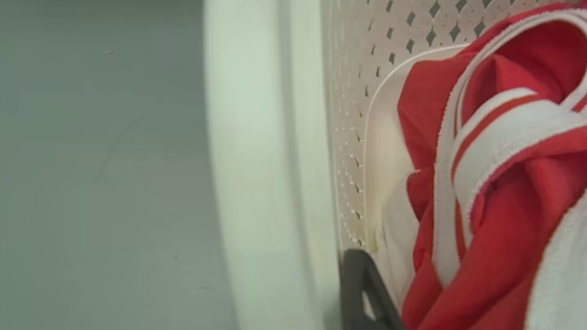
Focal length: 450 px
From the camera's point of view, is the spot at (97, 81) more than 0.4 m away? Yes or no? No
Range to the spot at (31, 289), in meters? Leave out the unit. 0.229
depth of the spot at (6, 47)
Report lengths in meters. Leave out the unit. 0.267
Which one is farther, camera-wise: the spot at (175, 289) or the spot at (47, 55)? spot at (47, 55)
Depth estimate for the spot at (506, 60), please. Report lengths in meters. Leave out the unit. 0.159
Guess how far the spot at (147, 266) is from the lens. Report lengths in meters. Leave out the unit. 0.232
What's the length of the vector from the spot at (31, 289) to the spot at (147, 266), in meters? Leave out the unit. 0.061
